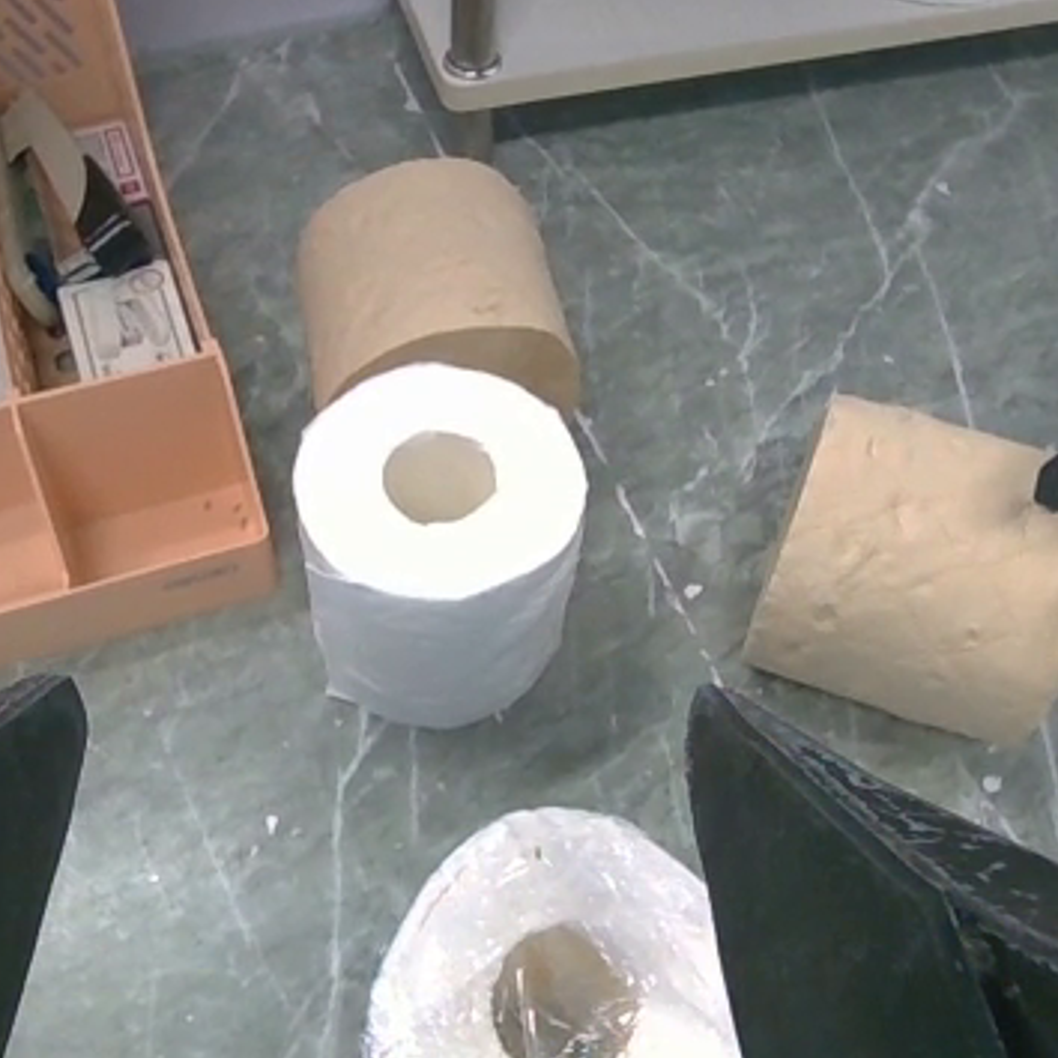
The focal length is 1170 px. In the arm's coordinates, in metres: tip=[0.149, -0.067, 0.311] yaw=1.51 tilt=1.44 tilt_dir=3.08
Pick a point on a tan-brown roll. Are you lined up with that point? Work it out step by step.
Tan-brown roll: pixel (930, 599)
Spot straight below the gripper: (431, 1033)
Offset right in the image ≈ 0.173 m
Offset up in the image ≈ 0.150 m
Image right, in the arm's axes = (cos(yaw), sin(yaw)) = (cos(1.51), sin(1.51)) = (0.061, 0.998)
Image up, in the arm's axes = (-sin(yaw), cos(yaw)) = (-0.998, 0.061)
Move = offset right × image right + offset up × image up = 0.173 × (0.061, 0.998) + 0.150 × (-0.998, 0.061) = (-0.139, 0.182) m
New position = tip + move = (0.149, -0.067) + (-0.139, 0.182) = (0.010, 0.115) m
Length of the move = √((-0.139)² + 0.182²) = 0.229 m
Lined up (within 0.02 m)? 0.229 ≥ 0.02, so no
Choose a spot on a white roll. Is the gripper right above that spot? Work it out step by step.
White roll: pixel (440, 485)
Spot straight below the gripper: (431, 1033)
Offset right in the image ≈ 0.001 m
Offset up in the image ≈ 0.196 m
Image right, in the arm's axes = (cos(yaw), sin(yaw)) = (cos(1.51), sin(1.51)) = (0.061, 0.998)
Image up, in the arm's axes = (-sin(yaw), cos(yaw)) = (-0.998, 0.061)
Move = offset right × image right + offset up × image up = 0.001 × (0.061, 0.998) + 0.196 × (-0.998, 0.061) = (-0.196, 0.013) m
New position = tip + move = (0.149, -0.067) + (-0.196, 0.013) = (-0.047, -0.054) m
Length of the move = √((-0.196)² + 0.013²) = 0.196 m
Lined up (within 0.02 m)? 0.196 ≥ 0.02, so no
